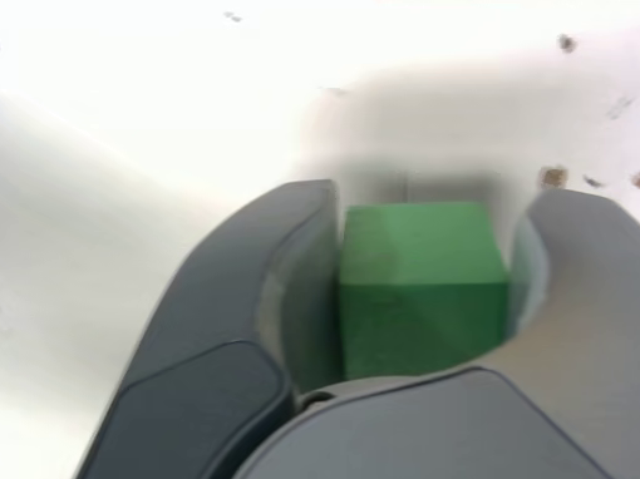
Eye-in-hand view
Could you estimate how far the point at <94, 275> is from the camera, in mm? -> 252 mm
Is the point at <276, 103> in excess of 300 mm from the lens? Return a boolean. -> false
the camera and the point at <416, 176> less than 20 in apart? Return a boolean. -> true
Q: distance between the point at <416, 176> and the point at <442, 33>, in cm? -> 5.8 cm
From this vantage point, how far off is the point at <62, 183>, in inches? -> 9.0 in
